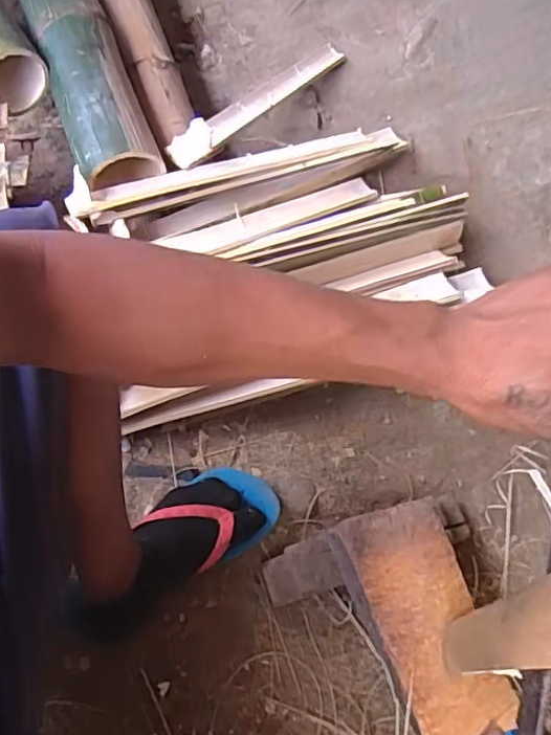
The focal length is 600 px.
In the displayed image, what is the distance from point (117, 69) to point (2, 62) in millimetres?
152

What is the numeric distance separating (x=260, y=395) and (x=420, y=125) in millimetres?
584

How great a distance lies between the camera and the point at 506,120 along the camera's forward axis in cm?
105.8

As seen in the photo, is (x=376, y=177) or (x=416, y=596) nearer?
(x=416, y=596)

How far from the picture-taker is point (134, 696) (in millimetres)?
635

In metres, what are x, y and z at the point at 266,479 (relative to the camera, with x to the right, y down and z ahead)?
(-0.017, 0.140, 0.751)

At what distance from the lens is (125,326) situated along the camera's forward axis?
307 mm

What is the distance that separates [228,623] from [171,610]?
6.8 centimetres

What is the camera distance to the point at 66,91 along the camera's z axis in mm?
751

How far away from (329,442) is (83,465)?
359mm

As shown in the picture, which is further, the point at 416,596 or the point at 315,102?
the point at 315,102

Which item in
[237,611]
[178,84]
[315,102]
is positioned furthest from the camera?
[315,102]

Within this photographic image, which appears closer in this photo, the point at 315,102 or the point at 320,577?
the point at 320,577

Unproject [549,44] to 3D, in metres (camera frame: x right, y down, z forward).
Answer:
(0.462, -0.559, 1.144)

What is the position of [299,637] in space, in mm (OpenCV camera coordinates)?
(22, 312, 694)

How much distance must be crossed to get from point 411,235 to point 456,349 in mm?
518

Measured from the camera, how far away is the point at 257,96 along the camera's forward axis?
0.911 metres

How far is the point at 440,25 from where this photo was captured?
3.721 feet

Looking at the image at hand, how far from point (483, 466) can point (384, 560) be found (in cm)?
26.0

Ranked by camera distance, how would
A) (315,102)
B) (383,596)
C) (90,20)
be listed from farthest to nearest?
1. (315,102)
2. (90,20)
3. (383,596)

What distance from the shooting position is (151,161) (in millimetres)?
747

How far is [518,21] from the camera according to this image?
1163mm

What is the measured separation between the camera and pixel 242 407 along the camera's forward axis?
0.772 metres
